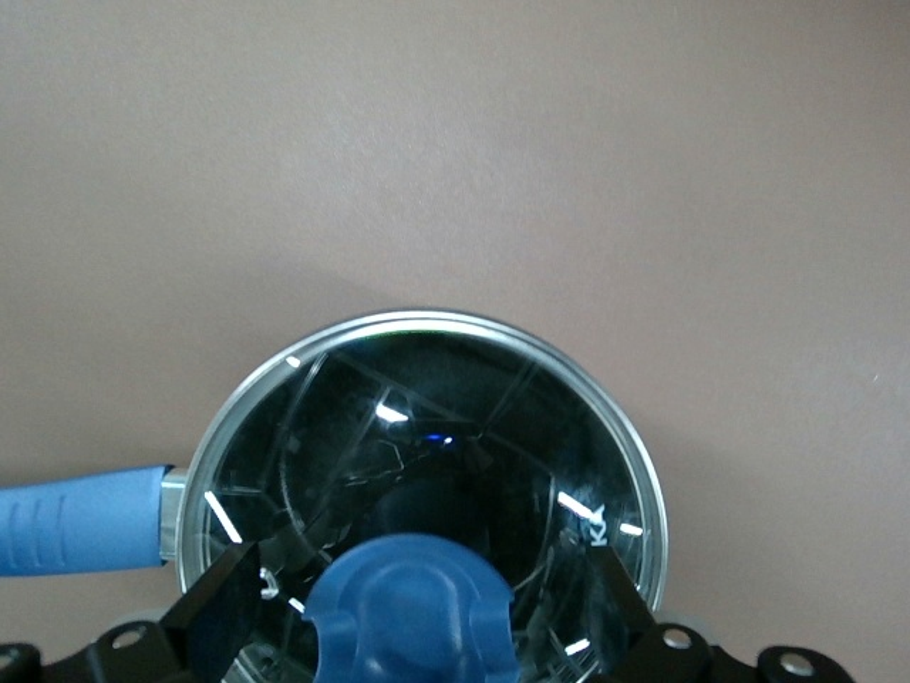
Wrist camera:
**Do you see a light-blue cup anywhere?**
no

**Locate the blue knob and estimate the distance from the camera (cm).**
(413, 611), 14 cm

